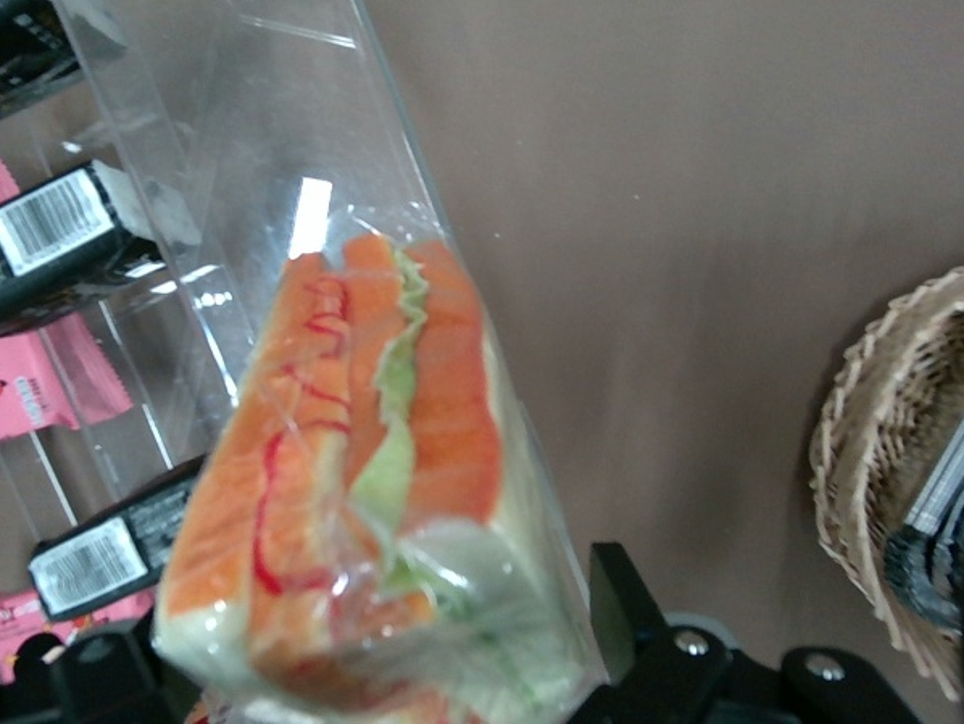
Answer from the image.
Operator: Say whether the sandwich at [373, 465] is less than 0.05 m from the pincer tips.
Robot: no
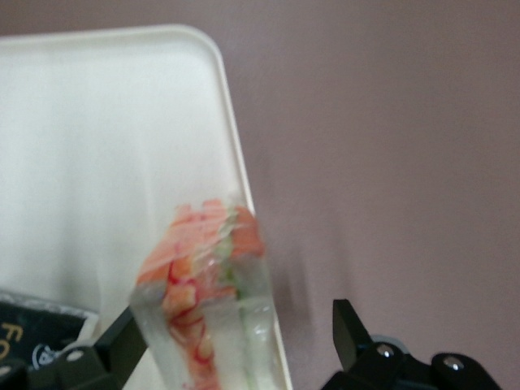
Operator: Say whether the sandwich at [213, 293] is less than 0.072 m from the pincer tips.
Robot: yes
